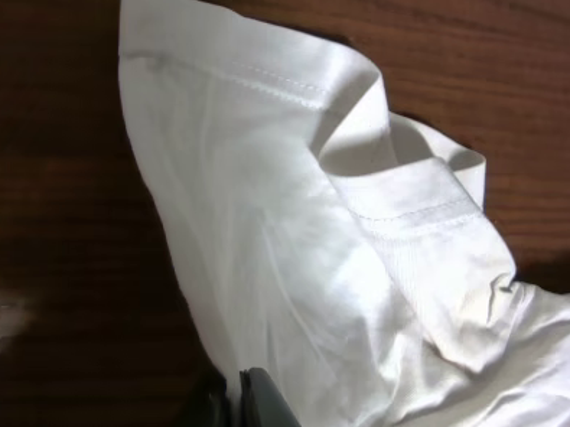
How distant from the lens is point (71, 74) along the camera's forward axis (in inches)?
5.21

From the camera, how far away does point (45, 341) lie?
13.4 centimetres

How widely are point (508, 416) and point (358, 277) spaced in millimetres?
98

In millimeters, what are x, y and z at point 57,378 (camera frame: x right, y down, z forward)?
(-70, 51, 136)

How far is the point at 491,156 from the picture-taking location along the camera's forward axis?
19.6cm

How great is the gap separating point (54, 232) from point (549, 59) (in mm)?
201

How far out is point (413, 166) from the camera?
0.571ft

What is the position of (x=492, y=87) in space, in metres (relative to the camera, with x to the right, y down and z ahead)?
(0.080, -0.049, 0.193)

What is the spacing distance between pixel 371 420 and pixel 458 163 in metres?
0.102

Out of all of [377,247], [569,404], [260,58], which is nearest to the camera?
[260,58]

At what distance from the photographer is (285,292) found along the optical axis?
0.528 ft

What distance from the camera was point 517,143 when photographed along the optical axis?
0.200 m

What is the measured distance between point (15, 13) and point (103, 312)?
0.091 metres

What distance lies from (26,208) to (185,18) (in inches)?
2.93

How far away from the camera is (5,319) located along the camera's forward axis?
13.0 cm

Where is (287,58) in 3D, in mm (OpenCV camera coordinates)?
(1, -51, 155)

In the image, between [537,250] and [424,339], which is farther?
[537,250]

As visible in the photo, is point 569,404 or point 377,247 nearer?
point 377,247

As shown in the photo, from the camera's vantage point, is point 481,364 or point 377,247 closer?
point 377,247

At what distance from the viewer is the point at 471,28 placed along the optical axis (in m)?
0.187

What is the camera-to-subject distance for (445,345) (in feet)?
0.616

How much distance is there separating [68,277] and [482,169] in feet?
0.512

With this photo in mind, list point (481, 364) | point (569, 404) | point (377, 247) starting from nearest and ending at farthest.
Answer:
point (377, 247) < point (481, 364) < point (569, 404)
